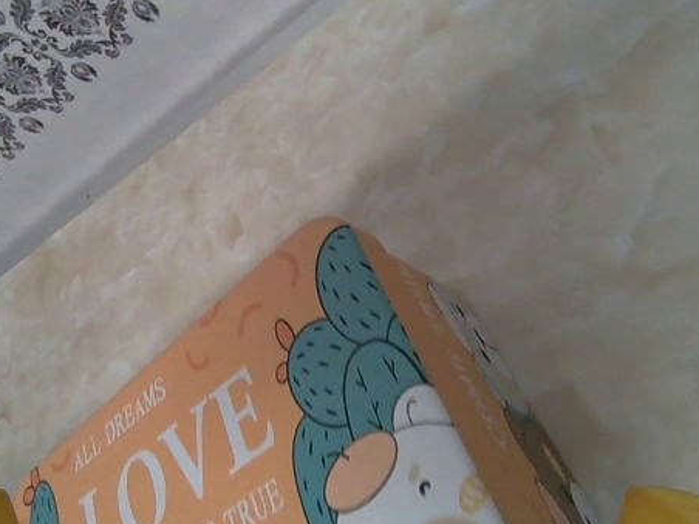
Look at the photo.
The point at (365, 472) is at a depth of 13.5 cm.
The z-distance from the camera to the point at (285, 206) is 28.3 cm.
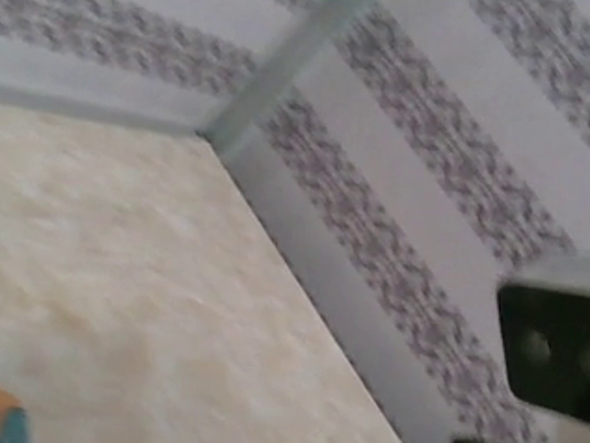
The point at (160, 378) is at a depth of 54.2 cm.
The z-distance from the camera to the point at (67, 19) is 67.0 cm.
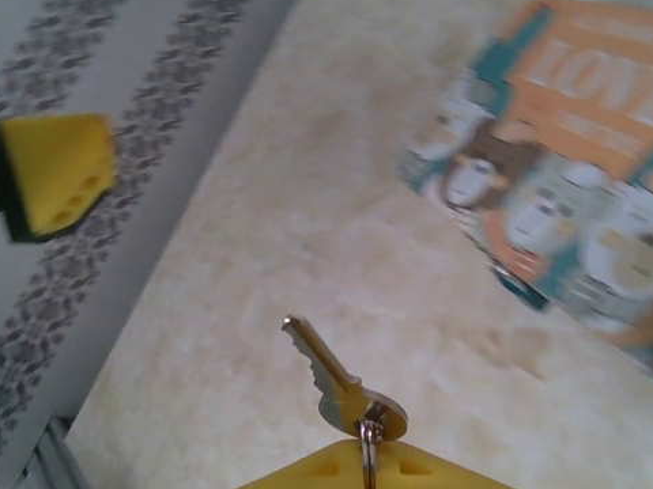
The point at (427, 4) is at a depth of 51.1 cm.
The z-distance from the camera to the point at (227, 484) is 40.5 cm.
